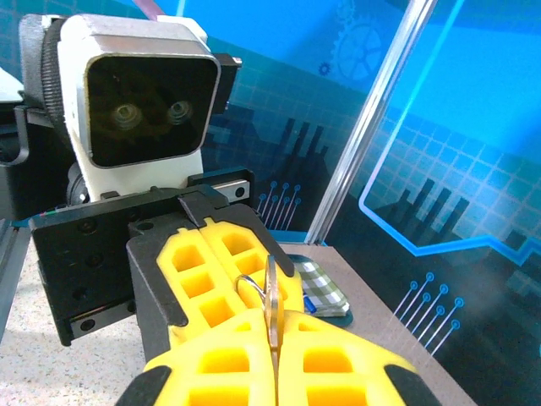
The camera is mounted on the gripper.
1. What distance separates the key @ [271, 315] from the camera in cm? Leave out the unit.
7.8
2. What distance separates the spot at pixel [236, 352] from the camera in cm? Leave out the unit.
7.2
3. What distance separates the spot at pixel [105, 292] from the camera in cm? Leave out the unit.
13.5
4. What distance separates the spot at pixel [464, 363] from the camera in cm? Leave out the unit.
60.5
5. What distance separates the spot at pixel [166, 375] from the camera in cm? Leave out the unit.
6.1
